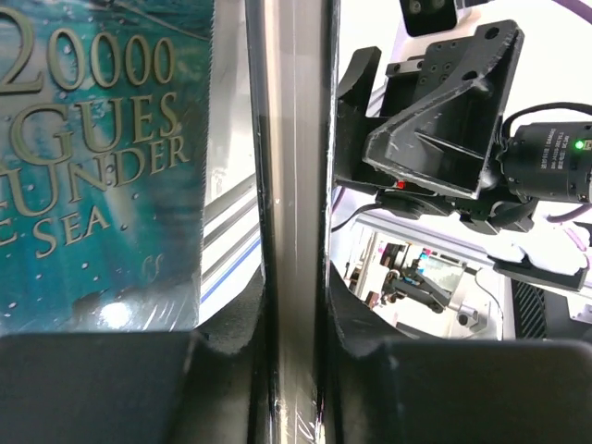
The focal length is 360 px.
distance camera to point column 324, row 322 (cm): 10
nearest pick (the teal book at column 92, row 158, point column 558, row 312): teal book at column 92, row 158
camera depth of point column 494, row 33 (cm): 20
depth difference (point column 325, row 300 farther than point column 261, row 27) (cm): 3
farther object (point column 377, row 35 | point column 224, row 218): point column 377, row 35
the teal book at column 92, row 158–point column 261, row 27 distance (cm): 7
